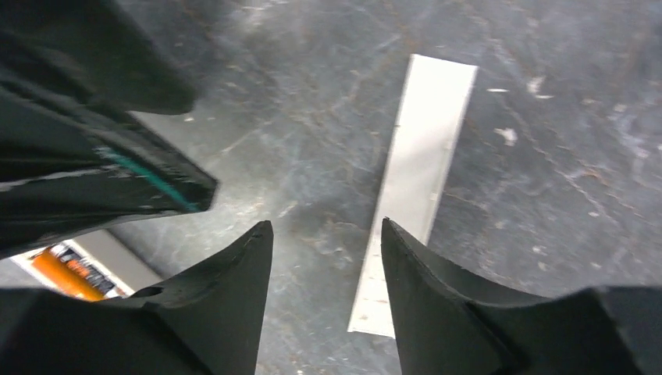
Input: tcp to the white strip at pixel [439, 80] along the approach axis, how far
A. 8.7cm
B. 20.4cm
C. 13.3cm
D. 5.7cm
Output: D
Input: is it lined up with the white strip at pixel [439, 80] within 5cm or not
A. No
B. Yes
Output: A
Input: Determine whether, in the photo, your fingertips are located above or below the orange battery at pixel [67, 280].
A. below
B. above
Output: B
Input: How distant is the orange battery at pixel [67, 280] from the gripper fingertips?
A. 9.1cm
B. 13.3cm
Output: B
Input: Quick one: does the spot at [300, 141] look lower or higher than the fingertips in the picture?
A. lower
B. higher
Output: B
